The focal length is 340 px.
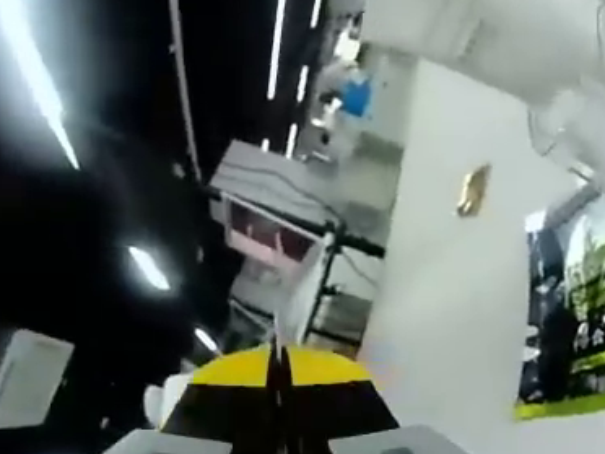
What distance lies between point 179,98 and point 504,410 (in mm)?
3835

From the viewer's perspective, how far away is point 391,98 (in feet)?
8.575

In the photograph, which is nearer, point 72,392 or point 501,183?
point 501,183

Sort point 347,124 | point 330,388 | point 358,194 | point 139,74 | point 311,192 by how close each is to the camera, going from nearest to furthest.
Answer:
point 330,388, point 139,74, point 347,124, point 358,194, point 311,192

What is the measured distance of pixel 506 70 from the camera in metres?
0.111

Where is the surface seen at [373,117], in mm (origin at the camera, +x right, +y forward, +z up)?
(627, 2859, 939)

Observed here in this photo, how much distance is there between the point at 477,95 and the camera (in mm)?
451

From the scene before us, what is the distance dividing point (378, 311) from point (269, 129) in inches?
199.15

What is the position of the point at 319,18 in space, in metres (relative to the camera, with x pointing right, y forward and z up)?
(0.278, 4.149, 2.866)

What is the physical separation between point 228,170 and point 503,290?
4271 millimetres

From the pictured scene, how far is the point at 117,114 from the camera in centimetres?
268.4

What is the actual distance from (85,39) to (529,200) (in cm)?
283.9

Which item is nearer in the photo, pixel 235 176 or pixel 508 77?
pixel 508 77

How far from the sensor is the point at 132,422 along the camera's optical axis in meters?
3.752

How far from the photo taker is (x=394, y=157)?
3.432 meters

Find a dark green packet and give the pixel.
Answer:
[591,321]

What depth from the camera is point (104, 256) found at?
117.38 inches

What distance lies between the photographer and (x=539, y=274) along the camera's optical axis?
0.215 metres
